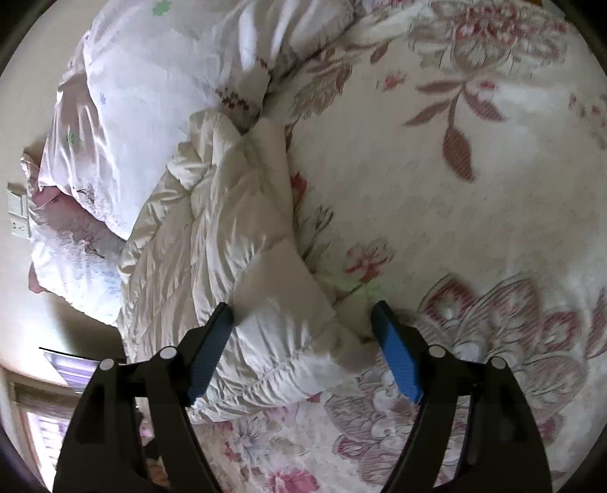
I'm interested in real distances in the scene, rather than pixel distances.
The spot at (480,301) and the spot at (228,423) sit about 24.7 centimetres from each other.
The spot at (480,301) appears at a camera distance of 8.2 centimetres.
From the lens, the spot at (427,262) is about 10.5 centimetres away.
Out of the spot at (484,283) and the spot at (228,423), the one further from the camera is the spot at (228,423).
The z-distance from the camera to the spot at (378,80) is 14.6 centimetres.
